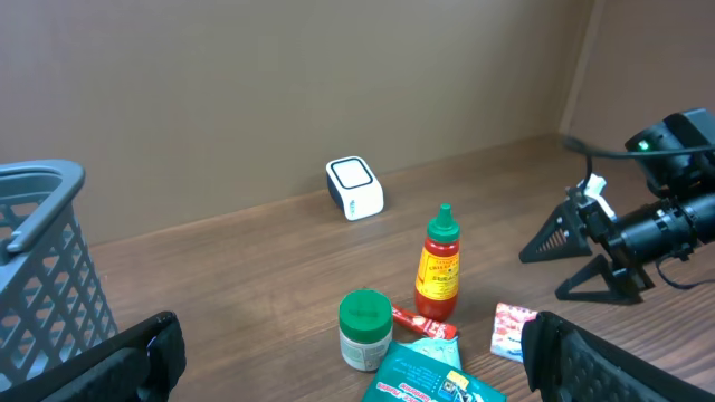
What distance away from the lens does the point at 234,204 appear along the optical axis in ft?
2.554

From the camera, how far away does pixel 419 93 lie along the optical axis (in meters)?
0.845

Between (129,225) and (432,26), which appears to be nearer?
(129,225)

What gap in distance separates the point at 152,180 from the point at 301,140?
29.7 cm

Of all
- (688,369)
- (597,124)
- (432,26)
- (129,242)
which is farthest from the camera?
(597,124)

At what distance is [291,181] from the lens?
0.810m

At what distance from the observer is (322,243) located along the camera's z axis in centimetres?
67.6

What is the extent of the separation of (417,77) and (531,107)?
1.340 feet

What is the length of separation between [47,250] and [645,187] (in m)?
1.041

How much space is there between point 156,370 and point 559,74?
46.29 inches

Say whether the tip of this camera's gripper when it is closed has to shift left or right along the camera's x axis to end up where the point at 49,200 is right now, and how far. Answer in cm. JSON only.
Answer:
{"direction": "left", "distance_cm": 26.0}

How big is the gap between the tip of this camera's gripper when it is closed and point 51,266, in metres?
0.336

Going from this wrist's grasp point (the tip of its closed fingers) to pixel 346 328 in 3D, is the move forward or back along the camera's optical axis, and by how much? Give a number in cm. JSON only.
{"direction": "forward", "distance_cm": 32.4}

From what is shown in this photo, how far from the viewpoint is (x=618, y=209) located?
742mm

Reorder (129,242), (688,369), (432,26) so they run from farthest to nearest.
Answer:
(432,26), (129,242), (688,369)

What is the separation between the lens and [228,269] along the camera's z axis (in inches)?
24.57

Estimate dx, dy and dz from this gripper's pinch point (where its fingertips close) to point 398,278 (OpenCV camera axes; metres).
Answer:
(0.066, 0.091, 0.500)

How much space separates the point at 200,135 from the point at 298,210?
0.793 ft

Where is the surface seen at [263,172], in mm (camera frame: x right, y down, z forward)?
(-203, -63, 771)

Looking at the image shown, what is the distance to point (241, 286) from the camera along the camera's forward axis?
0.589m

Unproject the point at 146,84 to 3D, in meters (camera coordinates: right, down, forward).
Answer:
(-0.357, -0.199, 0.607)

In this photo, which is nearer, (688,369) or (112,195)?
(688,369)

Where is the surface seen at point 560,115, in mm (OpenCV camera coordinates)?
(611, -263, 1090)

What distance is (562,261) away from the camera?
614 mm

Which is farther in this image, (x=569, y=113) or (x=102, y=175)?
(x=569, y=113)

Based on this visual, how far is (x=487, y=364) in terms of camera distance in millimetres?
457

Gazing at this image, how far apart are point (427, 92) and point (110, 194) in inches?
27.32
